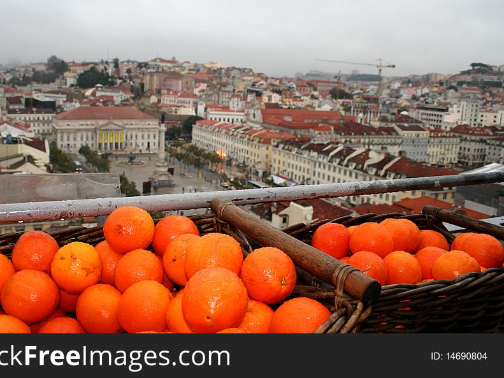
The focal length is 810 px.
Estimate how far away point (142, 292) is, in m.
1.00
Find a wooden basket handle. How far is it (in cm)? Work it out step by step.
Location: (301, 253)
Edge pixels: (211, 202), (378, 296)
Span in pixels = sqrt((378 - 211)^2 + (296 - 202)^2) = 192 px
Actual span ≈ 23.6 cm
Depth = focal length * actual span / span in pixels = 810 * 23.6 / 192 = 99.6 cm
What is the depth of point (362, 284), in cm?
98.3
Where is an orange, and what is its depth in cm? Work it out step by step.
Location: (214, 300)
Edge pixels: (188, 324), (238, 277)
Span in pixels = sqrt((238 - 188)^2 + (324 - 277)^2) = 69 px
Actual span ≈ 8.4 cm
Depth = focal length * actual span / span in pixels = 810 * 8.4 / 69 = 98.6 cm
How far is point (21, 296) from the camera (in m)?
1.00
